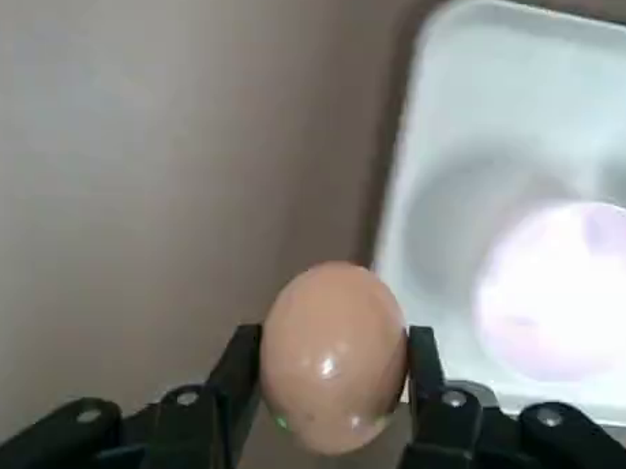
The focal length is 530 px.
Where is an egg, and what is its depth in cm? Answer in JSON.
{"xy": [332, 353], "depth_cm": 13.5}
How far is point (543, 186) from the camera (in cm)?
33.8
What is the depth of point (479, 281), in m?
0.338
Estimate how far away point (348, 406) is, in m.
0.134
